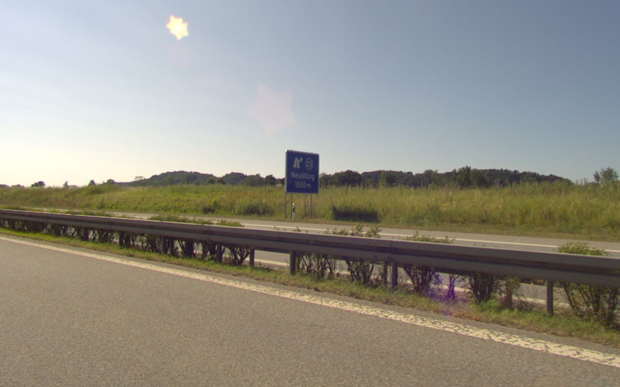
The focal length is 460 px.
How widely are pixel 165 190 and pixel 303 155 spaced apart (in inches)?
920

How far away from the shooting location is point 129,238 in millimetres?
11477

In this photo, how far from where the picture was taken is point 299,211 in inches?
1153

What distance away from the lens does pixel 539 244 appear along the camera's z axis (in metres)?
15.3

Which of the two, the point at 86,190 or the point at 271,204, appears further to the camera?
the point at 86,190

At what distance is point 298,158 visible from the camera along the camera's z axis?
2749cm

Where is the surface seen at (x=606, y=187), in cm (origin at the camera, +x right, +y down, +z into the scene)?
(1534, -32, 2387)

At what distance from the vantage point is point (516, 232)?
17.9m

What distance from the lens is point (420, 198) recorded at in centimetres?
2864

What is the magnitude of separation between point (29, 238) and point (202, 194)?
28952mm

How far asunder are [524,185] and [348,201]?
1058 centimetres

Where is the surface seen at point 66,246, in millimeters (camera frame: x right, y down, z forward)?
(-6410, 1348, 11916)

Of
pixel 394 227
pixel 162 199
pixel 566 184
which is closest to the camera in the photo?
pixel 394 227

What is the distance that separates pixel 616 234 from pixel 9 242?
850 inches

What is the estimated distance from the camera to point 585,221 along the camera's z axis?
2005cm

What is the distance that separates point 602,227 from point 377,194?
1501 centimetres

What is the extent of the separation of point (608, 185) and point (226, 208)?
23.9 meters

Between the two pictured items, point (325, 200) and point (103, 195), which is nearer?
point (325, 200)

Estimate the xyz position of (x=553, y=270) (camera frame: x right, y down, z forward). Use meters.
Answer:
(2.61, 0.80, 4.94)

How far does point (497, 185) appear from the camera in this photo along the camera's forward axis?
88.0ft

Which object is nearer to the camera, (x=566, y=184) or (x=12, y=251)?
(x=12, y=251)

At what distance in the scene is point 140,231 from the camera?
10287mm

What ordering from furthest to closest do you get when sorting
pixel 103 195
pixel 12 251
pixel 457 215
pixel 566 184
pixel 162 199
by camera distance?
pixel 103 195, pixel 162 199, pixel 566 184, pixel 457 215, pixel 12 251
